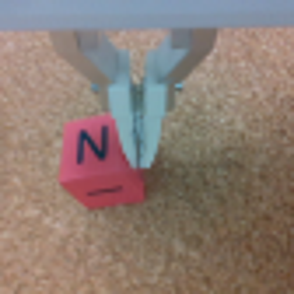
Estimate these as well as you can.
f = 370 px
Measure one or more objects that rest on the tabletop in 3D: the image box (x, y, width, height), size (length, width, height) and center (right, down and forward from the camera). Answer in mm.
red cube: [60, 116, 84, 94]; [34, 30, 48]; [-20, 9, 183] mm

